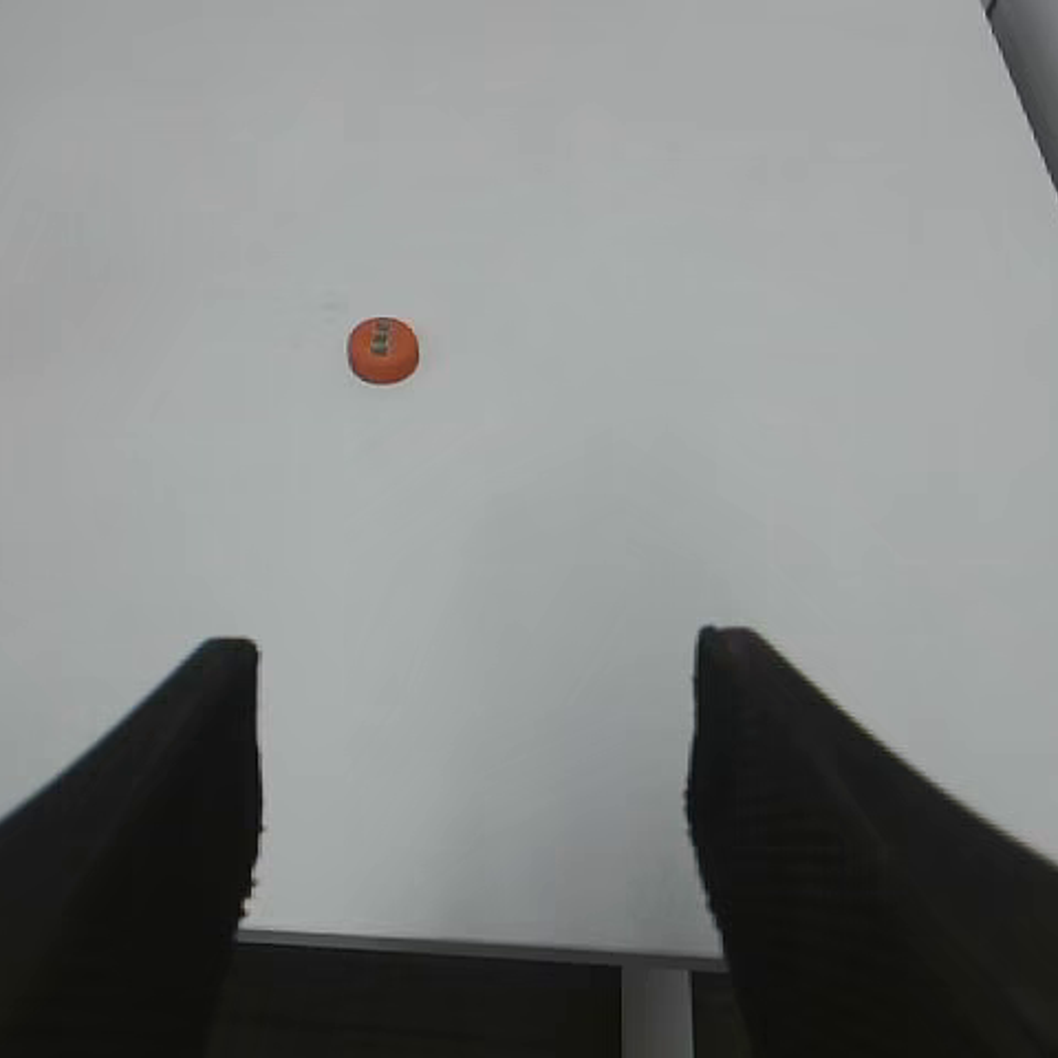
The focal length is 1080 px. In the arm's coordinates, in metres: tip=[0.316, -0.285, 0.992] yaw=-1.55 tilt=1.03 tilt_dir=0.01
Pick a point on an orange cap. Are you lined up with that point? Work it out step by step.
Orange cap: at (384, 353)
Going straight down, the gripper lands at: (456, 1021)
Offset right in the image ≈ -0.028 m
Offset up in the image ≈ 0.231 m
Image right, in the arm's axes = (cos(yaw), sin(yaw)) = (cos(-1.55), sin(-1.55)) = (0.021, -1.000)
Image up, in the arm's axes = (-sin(yaw), cos(yaw)) = (1.000, 0.021)
Move = offset right * image right + offset up * image up = -0.028 * (0.021, -1.000) + 0.231 * (1.000, 0.021) = (0.230, 0.033) m
Goal = tip + move = (0.316, -0.285) + (0.230, 0.033) = (0.546, -0.252) m
Distance to move = sqrt(0.230^2 + 0.033^2) = 0.232 m
Lined up (within 0.02 m)? 0.232 >= 0.02, so no
